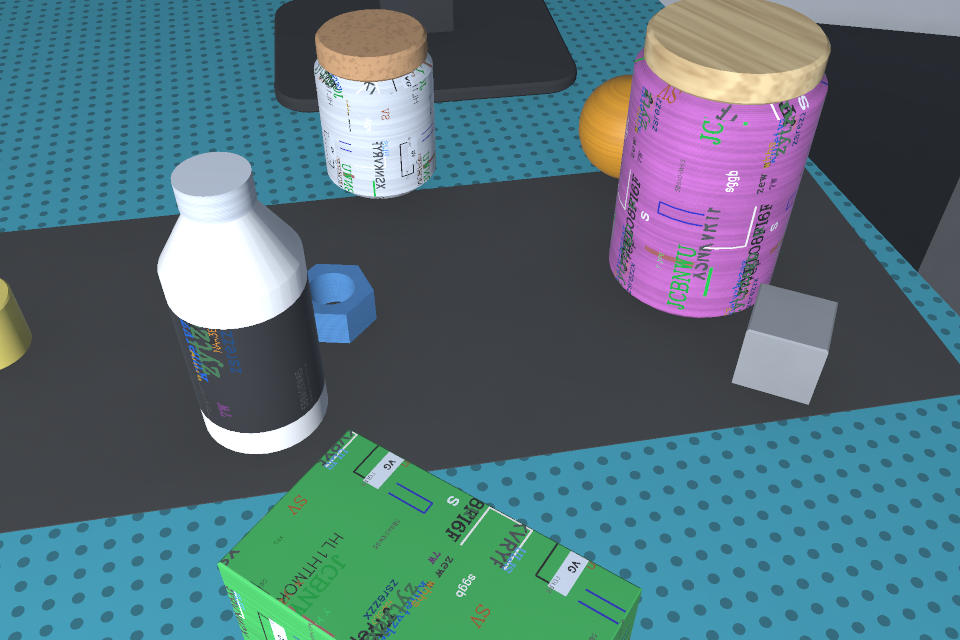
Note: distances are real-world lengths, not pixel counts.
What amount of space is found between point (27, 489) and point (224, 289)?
0.142 m

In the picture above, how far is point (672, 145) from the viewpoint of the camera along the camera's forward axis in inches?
16.28

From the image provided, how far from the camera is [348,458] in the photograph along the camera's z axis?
1.055ft

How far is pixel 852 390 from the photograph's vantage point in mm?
444

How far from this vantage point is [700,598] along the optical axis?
1.190 ft

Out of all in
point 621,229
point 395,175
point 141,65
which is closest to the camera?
point 621,229

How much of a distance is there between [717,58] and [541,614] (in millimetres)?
249

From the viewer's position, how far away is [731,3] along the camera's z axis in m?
0.433

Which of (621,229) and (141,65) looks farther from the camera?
(141,65)

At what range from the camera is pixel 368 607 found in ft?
0.918

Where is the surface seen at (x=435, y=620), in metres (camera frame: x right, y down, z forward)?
(-0.014, 0.092, 0.277)

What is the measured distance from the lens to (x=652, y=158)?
0.427 meters

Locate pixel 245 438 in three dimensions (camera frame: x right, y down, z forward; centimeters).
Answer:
(-10.5, 5.3, 40.6)

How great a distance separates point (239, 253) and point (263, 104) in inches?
12.79

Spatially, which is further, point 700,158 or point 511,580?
point 700,158

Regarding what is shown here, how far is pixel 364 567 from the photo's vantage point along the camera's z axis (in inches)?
11.41

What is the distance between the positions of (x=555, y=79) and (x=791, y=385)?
312mm
